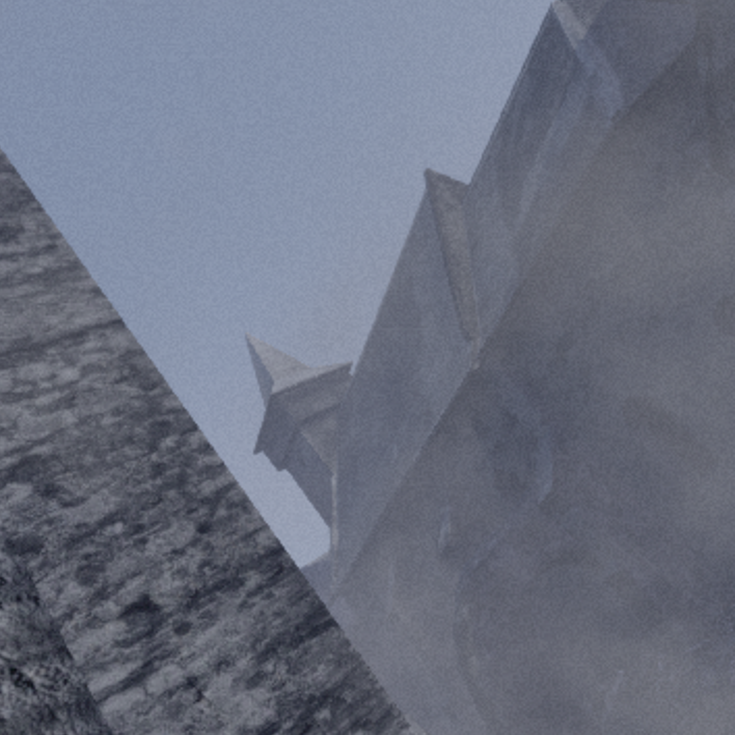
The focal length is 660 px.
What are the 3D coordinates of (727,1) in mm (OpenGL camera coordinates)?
(4020, 4081, -7082)

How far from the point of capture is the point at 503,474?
54.6ft

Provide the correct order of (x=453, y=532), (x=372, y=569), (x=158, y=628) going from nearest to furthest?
(x=158, y=628)
(x=453, y=532)
(x=372, y=569)

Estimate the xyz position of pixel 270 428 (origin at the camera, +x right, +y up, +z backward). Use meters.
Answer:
(-4.22, -2.69, -30.00)

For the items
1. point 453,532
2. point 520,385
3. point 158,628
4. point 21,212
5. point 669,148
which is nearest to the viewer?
point 158,628

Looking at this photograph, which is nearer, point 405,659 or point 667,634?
point 667,634

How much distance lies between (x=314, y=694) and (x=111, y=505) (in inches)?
72.4

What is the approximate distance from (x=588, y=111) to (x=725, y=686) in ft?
32.1

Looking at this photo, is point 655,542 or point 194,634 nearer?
point 194,634

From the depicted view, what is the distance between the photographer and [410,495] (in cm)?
1942

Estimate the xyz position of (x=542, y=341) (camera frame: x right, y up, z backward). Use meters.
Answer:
(3.85, 0.58, -14.27)

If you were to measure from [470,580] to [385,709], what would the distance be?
30.4 ft

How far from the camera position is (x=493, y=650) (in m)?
12.4

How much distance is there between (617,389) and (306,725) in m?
10.8

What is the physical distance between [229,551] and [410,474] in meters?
13.8

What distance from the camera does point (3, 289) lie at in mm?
5560

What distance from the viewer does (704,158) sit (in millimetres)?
7666

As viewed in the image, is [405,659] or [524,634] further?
[405,659]

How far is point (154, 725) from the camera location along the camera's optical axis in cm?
390

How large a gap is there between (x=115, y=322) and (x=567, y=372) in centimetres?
1058

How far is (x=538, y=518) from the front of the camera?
46.9 feet

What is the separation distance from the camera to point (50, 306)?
558 cm

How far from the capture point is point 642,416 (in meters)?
13.3
